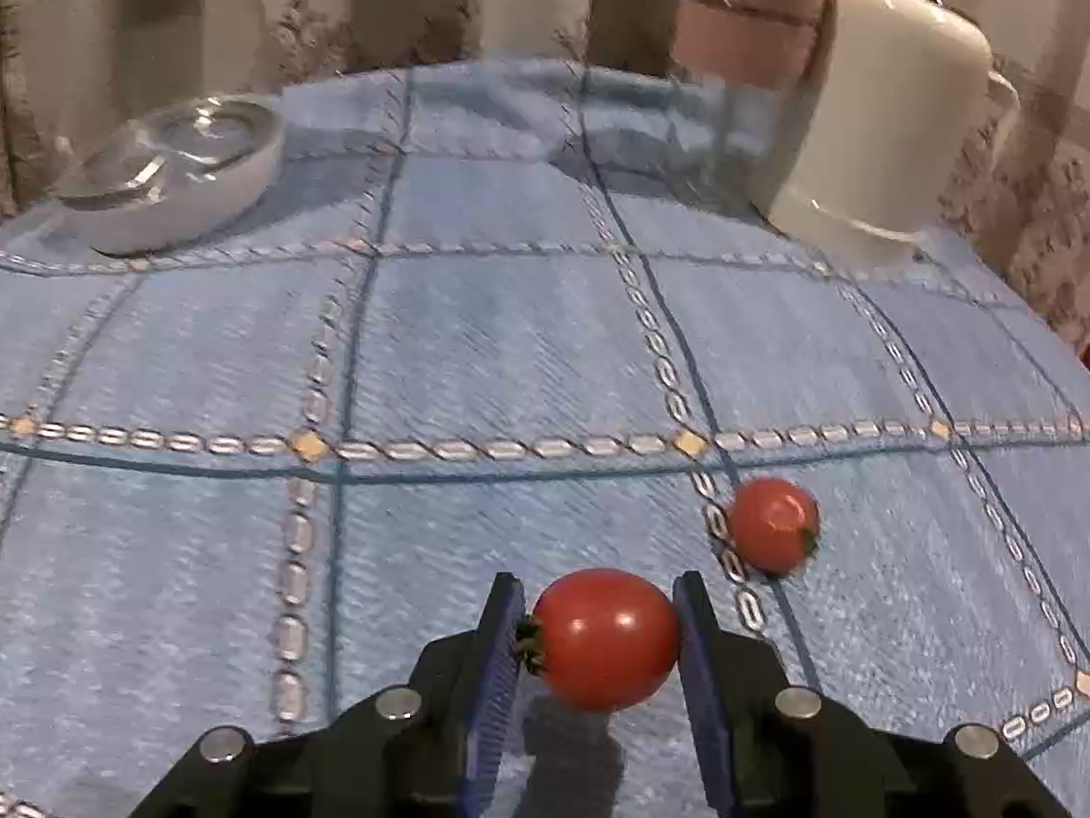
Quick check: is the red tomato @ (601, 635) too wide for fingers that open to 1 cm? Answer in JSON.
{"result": true}
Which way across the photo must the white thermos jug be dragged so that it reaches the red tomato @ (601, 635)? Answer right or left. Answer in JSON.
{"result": "left"}
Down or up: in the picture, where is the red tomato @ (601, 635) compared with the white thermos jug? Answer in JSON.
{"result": "down"}
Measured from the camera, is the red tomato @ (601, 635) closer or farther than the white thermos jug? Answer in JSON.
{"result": "closer"}
